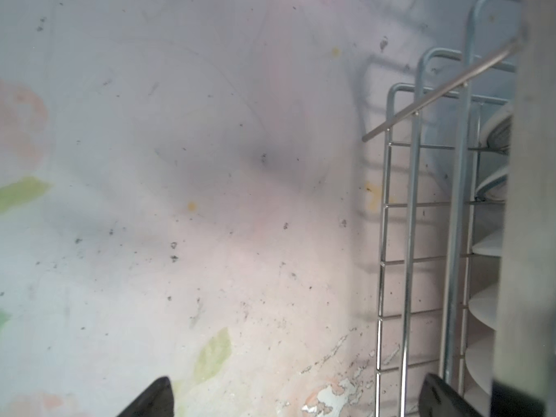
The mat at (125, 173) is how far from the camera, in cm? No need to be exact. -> About 14 cm.
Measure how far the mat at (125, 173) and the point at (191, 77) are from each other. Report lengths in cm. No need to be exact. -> About 6 cm apart.
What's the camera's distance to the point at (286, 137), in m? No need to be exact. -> 0.16 m, roughly.
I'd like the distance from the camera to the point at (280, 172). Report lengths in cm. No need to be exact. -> About 16 cm from the camera.
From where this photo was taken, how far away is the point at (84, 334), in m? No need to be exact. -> 0.14 m, roughly.
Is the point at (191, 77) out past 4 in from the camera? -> yep
